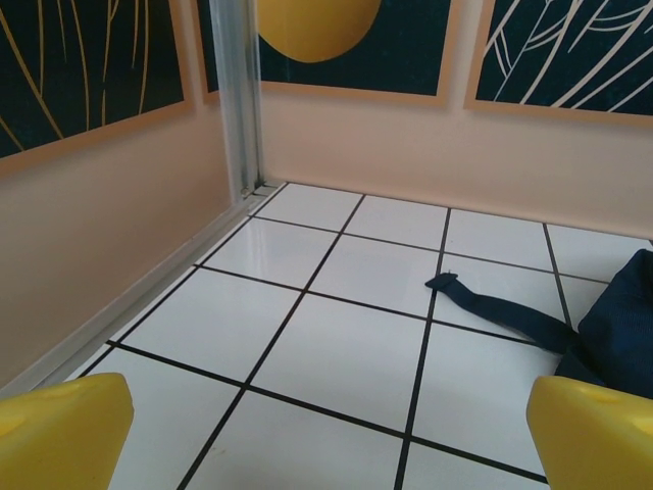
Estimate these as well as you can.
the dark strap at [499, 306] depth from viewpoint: 30.3 cm.
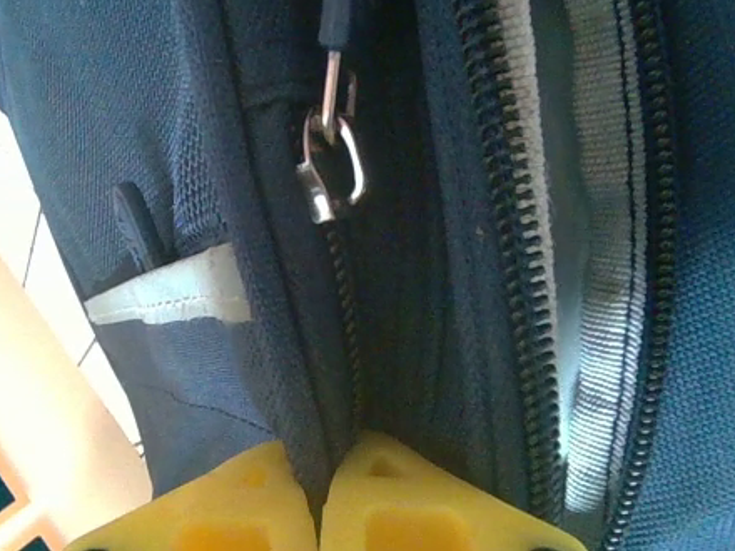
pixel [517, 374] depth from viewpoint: 8.2 cm.
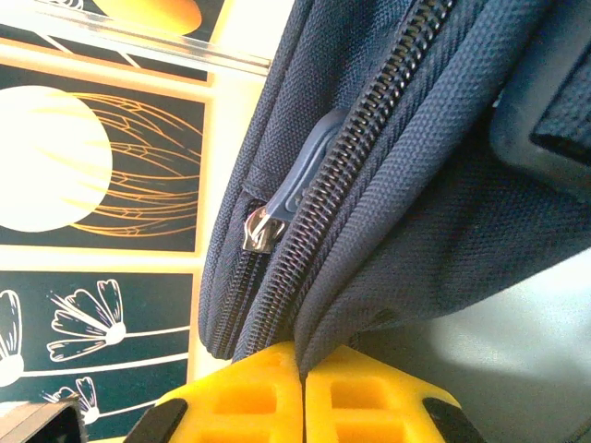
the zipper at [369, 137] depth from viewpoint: 6.8 cm.
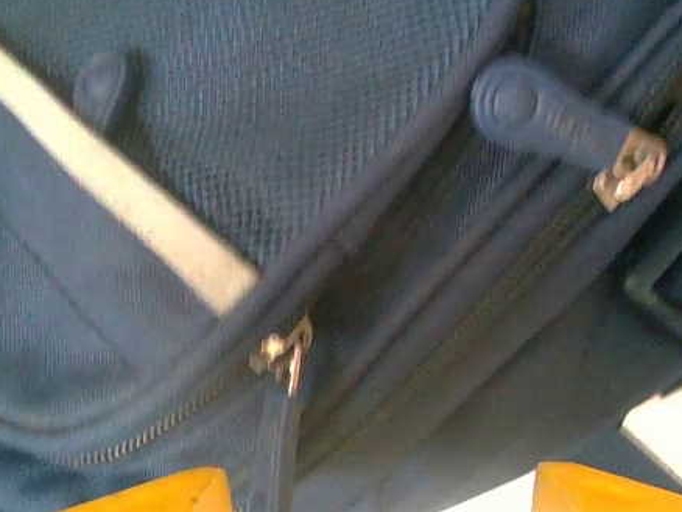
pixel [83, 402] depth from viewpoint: 12.0 cm.
